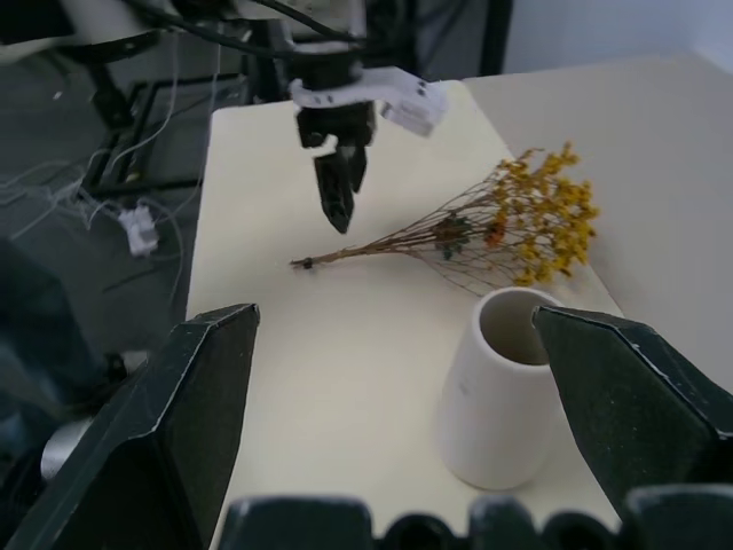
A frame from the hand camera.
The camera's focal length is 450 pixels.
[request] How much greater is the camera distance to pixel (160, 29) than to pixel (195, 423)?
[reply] Approx. 21.8 cm.
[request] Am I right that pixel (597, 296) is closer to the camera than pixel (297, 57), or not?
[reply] No.
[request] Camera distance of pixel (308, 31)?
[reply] Approx. 29.7 cm.
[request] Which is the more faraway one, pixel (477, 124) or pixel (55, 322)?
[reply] Pixel (55, 322).
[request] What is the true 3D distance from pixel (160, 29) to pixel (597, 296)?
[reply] Approx. 41.3 cm.
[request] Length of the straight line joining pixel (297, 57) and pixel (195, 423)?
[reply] Approx. 29.6 cm.
